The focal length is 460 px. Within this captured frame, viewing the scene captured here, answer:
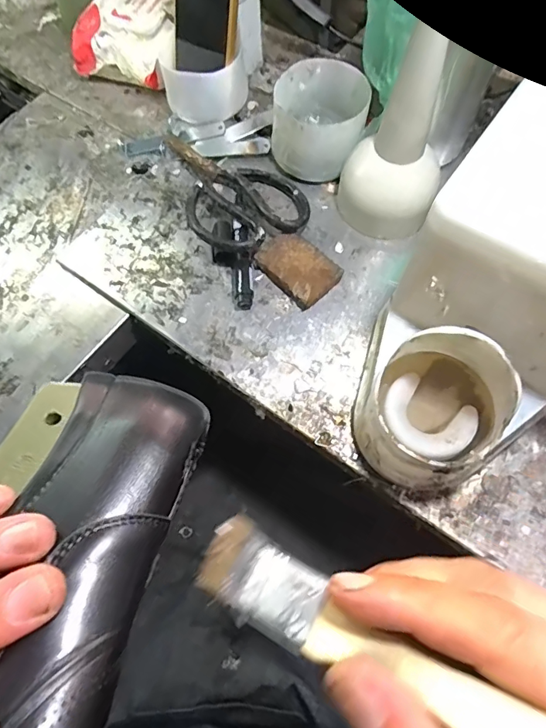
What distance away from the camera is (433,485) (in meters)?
0.330

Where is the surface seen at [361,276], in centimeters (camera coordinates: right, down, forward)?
(8.0, -7.9, 41.9)

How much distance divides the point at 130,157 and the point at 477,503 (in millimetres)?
469

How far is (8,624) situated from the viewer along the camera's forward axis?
138mm

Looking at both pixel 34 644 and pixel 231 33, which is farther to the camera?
pixel 231 33

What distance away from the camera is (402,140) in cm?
36.6

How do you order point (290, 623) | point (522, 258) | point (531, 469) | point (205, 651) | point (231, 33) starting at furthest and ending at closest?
point (231, 33) > point (205, 651) > point (531, 469) > point (522, 258) > point (290, 623)

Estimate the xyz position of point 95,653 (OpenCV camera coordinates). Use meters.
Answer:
(-0.057, 0.092, 0.147)

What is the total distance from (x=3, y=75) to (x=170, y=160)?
320 millimetres

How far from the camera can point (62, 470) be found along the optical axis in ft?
0.618

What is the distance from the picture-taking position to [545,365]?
298 millimetres

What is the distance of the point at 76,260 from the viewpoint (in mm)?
438

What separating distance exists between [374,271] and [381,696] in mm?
347

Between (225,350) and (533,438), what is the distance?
254 millimetres

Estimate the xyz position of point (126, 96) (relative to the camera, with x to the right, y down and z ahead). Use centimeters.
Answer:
(-17.0, -31.0, 53.7)

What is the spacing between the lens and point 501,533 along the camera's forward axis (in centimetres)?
33.2

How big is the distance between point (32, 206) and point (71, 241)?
69 millimetres

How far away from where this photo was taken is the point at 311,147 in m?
0.419

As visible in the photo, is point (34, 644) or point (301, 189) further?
point (301, 189)

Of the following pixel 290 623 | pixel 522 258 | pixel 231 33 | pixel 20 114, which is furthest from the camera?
pixel 20 114

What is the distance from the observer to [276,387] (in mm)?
380

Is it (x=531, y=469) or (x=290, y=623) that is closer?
(x=290, y=623)

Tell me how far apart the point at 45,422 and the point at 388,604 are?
16.2cm
